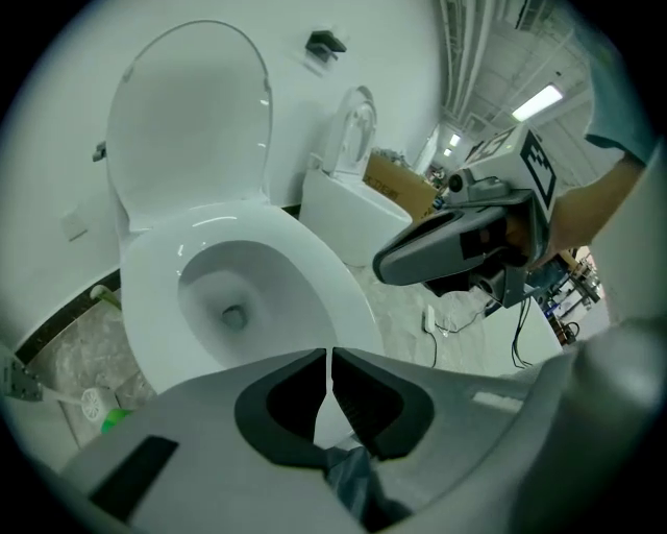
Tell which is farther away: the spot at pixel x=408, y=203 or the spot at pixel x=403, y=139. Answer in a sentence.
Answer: Seen from the camera, of the spot at pixel x=408, y=203 and the spot at pixel x=403, y=139 the further one is the spot at pixel x=403, y=139.
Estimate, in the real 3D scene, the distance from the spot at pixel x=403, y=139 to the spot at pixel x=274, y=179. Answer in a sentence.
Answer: The distance from the spot at pixel x=403, y=139 to the spot at pixel x=274, y=179 is 223.9 cm.
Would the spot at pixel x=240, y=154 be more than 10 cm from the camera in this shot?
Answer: Yes
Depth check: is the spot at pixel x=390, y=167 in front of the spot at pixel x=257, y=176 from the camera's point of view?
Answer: No
